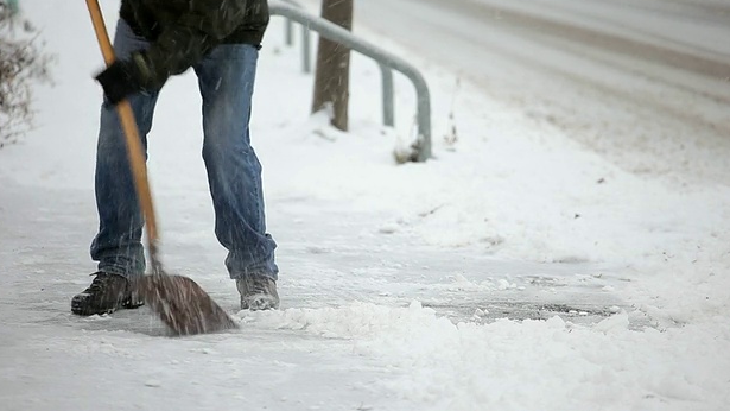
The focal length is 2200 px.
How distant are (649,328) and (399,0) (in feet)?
114

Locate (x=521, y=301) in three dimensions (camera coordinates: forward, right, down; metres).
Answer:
(8.76, 0.62, 0.38)

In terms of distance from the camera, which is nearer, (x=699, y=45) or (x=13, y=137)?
(x=13, y=137)

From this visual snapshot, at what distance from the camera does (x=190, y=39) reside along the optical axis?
7.43 metres

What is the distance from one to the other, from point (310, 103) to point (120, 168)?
475 inches

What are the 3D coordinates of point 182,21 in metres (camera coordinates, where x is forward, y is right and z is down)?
(7.42, -0.62, -0.62)

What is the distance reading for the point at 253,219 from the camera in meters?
8.14

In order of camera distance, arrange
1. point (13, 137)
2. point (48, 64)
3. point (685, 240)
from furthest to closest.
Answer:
1. point (48, 64)
2. point (13, 137)
3. point (685, 240)

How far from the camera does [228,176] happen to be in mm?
7937

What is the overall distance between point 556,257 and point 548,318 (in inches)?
123

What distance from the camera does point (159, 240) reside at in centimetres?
756

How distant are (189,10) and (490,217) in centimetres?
496

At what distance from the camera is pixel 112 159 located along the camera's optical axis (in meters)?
7.82

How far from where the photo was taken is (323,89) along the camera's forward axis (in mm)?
17344

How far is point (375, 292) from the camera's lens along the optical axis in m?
8.95

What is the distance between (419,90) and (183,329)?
8.79 m

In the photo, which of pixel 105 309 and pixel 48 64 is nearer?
pixel 105 309

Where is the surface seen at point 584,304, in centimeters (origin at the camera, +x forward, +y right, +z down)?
(873, 87, 39)

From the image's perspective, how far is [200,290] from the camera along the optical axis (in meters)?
7.18

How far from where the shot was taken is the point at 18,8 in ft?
66.7

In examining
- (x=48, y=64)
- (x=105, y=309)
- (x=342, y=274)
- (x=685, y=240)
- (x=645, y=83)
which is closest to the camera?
(x=105, y=309)

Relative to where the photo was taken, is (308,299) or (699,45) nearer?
(308,299)

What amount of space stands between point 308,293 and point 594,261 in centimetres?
235
